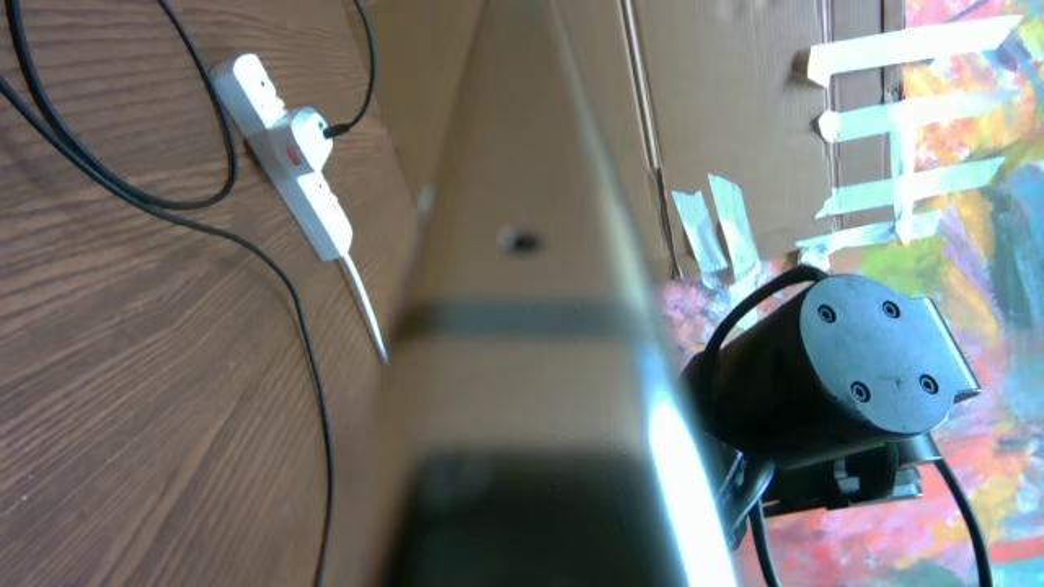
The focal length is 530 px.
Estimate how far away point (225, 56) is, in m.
0.48
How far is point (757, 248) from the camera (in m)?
1.03
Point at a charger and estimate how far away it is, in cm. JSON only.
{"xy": [284, 132], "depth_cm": 46.7}
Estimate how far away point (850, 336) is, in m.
0.17
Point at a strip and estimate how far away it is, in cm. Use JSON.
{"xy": [915, 186], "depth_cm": 97.6}
